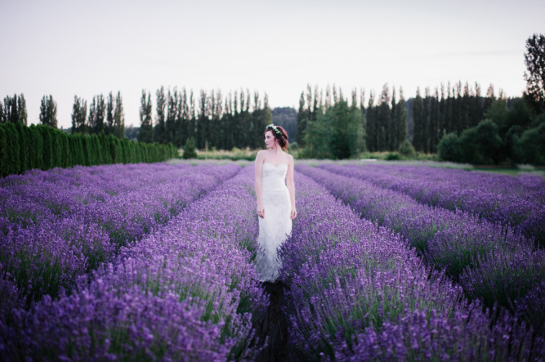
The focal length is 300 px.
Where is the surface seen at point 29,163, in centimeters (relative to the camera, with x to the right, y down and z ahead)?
(-786, -55, 982)

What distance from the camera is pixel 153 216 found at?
3994mm

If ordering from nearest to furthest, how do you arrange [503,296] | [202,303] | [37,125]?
[202,303] → [503,296] → [37,125]

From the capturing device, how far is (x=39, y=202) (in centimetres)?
417

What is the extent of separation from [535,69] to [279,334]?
94.5 ft

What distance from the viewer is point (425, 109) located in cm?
4950

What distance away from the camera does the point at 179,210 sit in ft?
16.3

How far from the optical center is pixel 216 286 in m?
1.67

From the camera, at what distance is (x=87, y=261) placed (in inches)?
101

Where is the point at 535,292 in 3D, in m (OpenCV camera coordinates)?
(1.59, 0.68, 1.84)

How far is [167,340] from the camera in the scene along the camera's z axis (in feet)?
3.61

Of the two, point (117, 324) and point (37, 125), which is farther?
point (37, 125)

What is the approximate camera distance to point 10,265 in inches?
79.0

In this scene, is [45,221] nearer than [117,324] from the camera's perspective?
No

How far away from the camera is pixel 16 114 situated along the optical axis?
134 feet

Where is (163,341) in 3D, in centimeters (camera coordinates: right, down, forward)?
(-40, 58, 111)

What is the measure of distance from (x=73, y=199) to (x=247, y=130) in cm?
4885

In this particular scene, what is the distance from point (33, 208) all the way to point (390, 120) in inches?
2071

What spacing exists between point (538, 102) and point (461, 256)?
87.0 ft

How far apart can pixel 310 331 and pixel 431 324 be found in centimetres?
58

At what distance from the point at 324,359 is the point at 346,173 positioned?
36.9 ft

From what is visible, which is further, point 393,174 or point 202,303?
point 393,174

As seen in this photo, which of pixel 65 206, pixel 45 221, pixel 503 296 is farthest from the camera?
pixel 65 206
